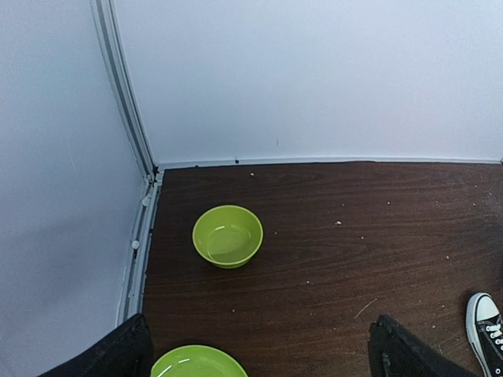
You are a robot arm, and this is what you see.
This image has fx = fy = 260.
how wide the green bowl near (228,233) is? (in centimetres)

11.0 centimetres

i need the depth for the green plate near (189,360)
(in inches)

12.6 inches

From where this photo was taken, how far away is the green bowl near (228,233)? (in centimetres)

46.2 centimetres

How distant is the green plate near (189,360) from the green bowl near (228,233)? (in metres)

0.226 metres

